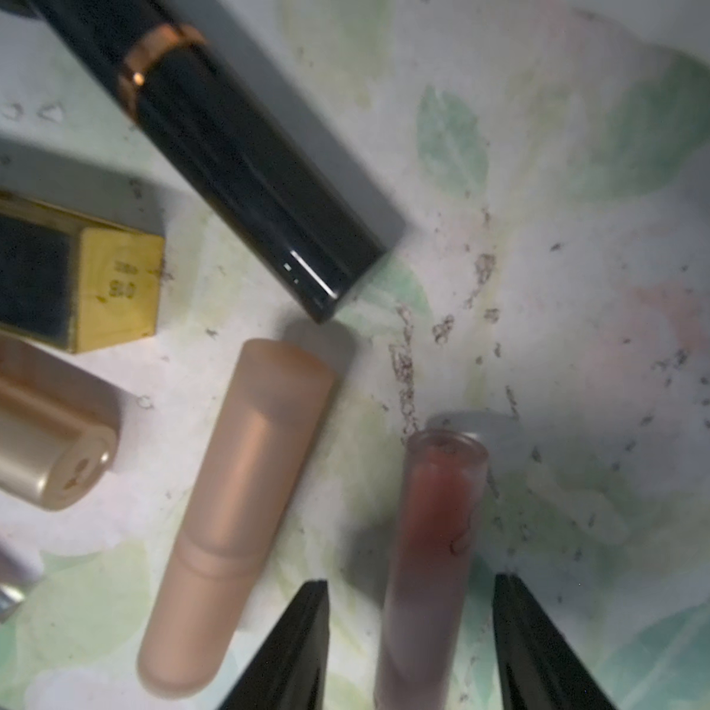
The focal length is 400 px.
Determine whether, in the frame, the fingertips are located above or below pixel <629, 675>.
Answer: above
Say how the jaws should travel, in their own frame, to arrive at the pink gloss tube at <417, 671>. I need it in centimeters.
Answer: right: 0.3 cm, down: 0.8 cm and back: 1.2 cm
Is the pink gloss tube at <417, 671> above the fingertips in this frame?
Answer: no
